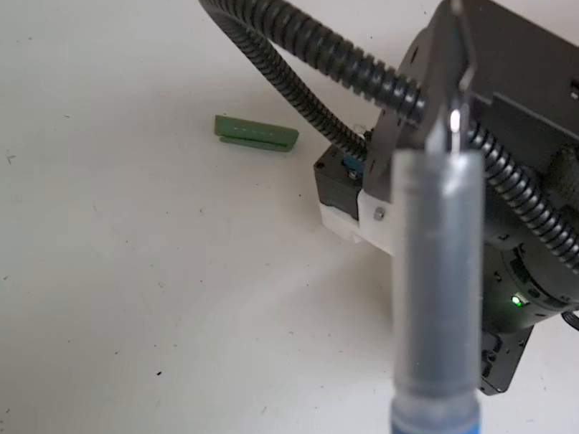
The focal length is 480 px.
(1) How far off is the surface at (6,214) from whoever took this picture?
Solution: That's 0.344 meters.
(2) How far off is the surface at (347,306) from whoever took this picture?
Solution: That's 0.341 meters.
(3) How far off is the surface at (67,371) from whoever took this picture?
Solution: That's 0.306 meters.
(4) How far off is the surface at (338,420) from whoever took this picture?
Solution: That's 0.304 meters.
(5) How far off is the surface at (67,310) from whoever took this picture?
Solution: That's 0.322 meters.
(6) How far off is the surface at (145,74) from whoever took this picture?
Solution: That's 0.404 meters.
